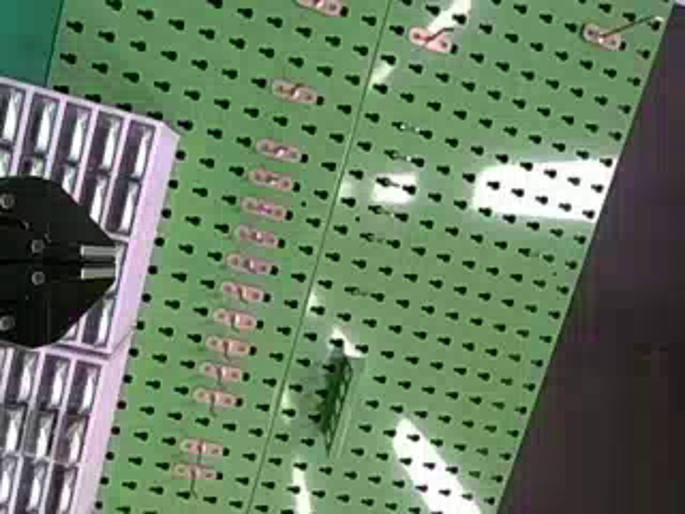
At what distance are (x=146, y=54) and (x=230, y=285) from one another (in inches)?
15.77

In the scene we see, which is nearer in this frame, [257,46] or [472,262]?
[257,46]

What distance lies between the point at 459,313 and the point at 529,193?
10.01 inches

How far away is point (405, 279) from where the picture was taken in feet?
2.805

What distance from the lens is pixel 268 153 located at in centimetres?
77.4

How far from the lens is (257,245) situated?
31.14 inches

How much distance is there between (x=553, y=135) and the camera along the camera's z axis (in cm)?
87.2

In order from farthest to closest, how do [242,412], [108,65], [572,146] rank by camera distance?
1. [572,146]
2. [242,412]
3. [108,65]

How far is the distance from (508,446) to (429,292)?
0.365 meters

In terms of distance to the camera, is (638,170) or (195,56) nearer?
(195,56)

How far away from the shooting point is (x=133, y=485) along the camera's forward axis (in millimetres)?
818

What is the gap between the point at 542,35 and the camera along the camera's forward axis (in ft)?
2.764

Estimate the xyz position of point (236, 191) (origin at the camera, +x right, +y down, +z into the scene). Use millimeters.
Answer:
(-180, -111, 772)

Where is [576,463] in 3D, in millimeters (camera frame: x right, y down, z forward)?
(518, 460, 1070)

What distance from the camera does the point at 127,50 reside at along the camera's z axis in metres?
0.707

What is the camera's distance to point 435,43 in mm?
804

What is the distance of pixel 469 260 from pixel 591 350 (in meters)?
0.390

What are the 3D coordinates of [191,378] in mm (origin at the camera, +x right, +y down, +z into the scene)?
(-269, 215, 798)

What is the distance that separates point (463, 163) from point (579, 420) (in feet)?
2.101

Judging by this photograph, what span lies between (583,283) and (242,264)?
70.4cm

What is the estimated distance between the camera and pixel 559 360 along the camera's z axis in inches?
40.27

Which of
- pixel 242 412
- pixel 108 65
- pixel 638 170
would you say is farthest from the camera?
pixel 638 170

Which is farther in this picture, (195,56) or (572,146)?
(572,146)
